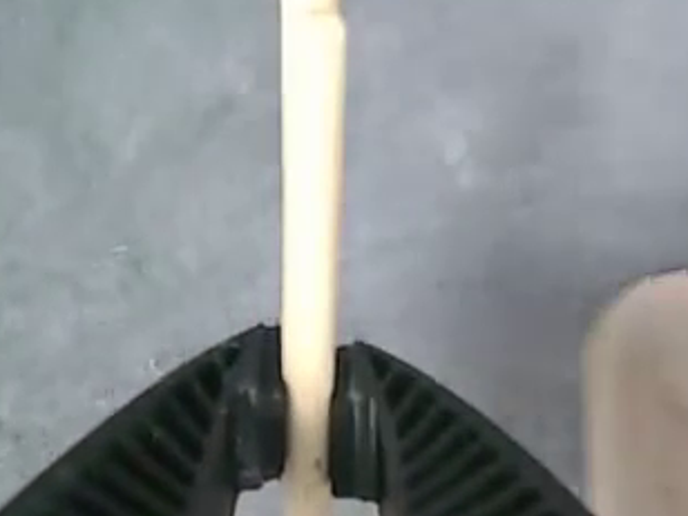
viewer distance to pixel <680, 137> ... 21.5cm
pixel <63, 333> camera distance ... 20.7cm
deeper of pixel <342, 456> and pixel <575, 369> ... Pixel <575, 369>
